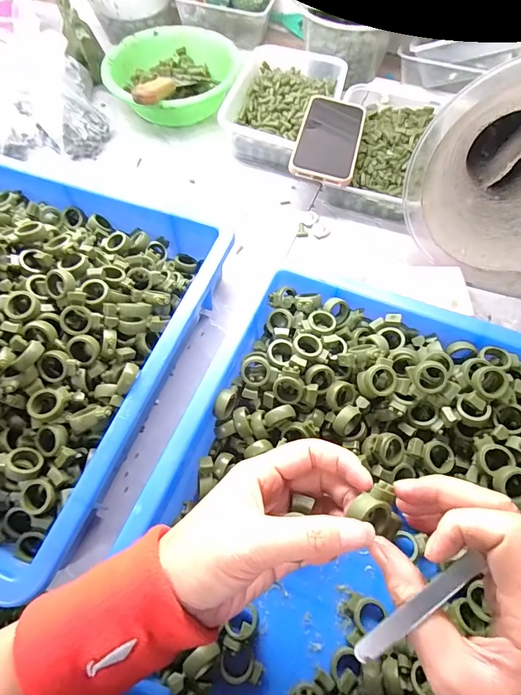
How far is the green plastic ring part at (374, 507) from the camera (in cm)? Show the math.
Opposite edges: (354, 500), (400, 527)
Actual size ≈ 3.1 cm
Size in pixels = √((400 - 354)² + (527 - 500)²) = 53 px
Focal length ≈ 390 px
Distance from the camera = focal length × actual size / size in pixels = 390 × 3.1 / 53 = 22.8 cm
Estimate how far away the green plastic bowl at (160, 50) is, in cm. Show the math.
Opposite edges: (101, 67), (240, 67)
Actual size ≈ 21.3 cm
Size in pixels = 240 - 101 = 139 px
Distance from the camera = focal length × actual size / size in pixels = 390 × 21.3 / 139 = 59.8 cm
